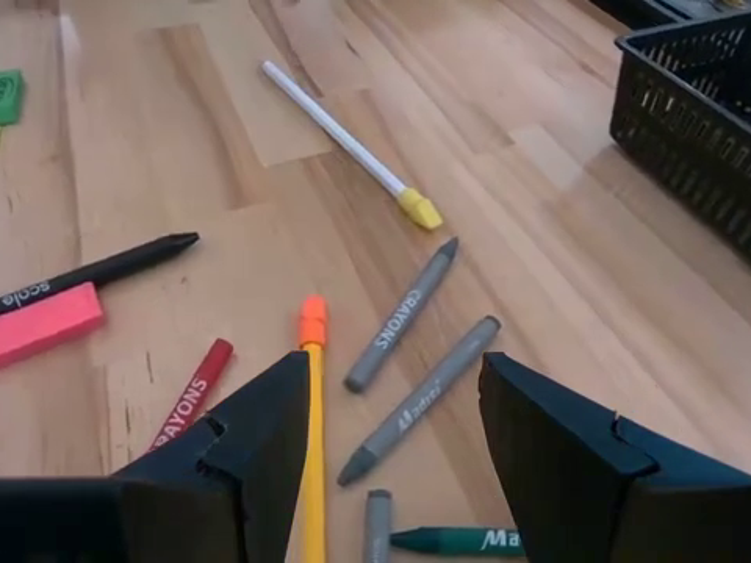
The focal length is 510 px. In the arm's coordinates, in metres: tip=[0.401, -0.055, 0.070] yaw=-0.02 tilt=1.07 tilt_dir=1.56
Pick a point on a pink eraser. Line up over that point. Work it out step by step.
Pink eraser: at (36, 327)
Where the gripper would land: (388, 488)
Offset right in the picture ≈ -0.136 m
Offset up in the picture ≈ 0.058 m
Picture right, in the arm's axes = (cos(yaw), sin(yaw)) = (cos(-0.02), sin(-0.02)) = (1.000, -0.020)
Picture up, in the arm's axes = (-sin(yaw), cos(yaw)) = (0.020, 1.000)
Move = offset right · picture right + offset up · picture up = -0.136 · (1.000, -0.020) + 0.058 · (0.020, 1.000) = (-0.135, 0.061) m
Goal = tip + move = (0.401, -0.055) + (-0.135, 0.061) = (0.266, 0.006) m
Distance to move = √((-0.135)² + 0.061²) = 0.148 m
Lined up to begin with (within 0.02 m)? 0.148 ≥ 0.02, so no
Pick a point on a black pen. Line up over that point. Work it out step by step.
Black pen: at (22, 301)
Where the gripper would land: (388, 488)
Offset right in the picture ≈ -0.145 m
Offset up in the picture ≈ 0.070 m
Picture right, in the arm's axes = (cos(yaw), sin(yaw)) = (cos(-0.02), sin(-0.02)) = (1.000, -0.020)
Picture up, in the arm's axes = (-sin(yaw), cos(yaw)) = (0.020, 1.000)
Move = offset right · picture right + offset up · picture up = -0.145 · (1.000, -0.020) + 0.070 · (0.020, 1.000) = (-0.144, 0.073) m
Goal = tip + move = (0.401, -0.055) + (-0.144, 0.073) = (0.257, 0.018) m
Distance to move = √((-0.144)² + 0.073²) = 0.161 m
Lined up to begin with (within 0.02 m)? 0.161 ≥ 0.02, so no
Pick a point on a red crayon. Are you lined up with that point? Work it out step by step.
Red crayon: at (188, 396)
Where the gripper would land: (388, 488)
Offset right in the picture ≈ -0.072 m
Offset up in the picture ≈ 0.032 m
Picture right, in the arm's axes = (cos(yaw), sin(yaw)) = (cos(-0.02), sin(-0.02)) = (1.000, -0.020)
Picture up, in the arm's axes = (-sin(yaw), cos(yaw)) = (0.020, 1.000)
Move = offset right · picture right + offset up · picture up = -0.072 · (1.000, -0.020) + 0.032 · (0.020, 1.000) = (-0.071, 0.033) m
Goal = tip + move = (0.401, -0.055) + (-0.071, 0.033) = (0.330, -0.022) m
Distance to move = √((-0.071)² + 0.033²) = 0.078 m
Lined up (within 0.02 m)? 0.078 ≥ 0.02, so no
